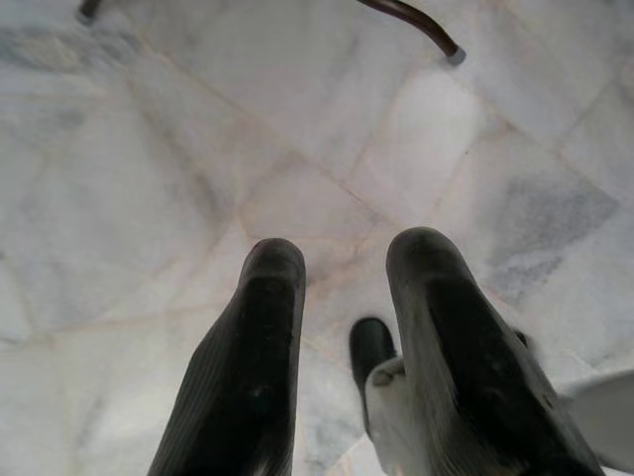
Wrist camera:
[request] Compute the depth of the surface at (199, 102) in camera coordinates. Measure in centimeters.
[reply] 65.2
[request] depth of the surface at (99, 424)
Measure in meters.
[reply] 0.615
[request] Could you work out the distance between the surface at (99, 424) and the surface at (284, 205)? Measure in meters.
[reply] 0.443
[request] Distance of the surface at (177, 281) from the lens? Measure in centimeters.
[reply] 63.1
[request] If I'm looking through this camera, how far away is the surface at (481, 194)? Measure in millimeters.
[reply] 643
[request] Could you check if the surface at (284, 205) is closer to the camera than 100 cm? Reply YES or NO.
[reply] YES
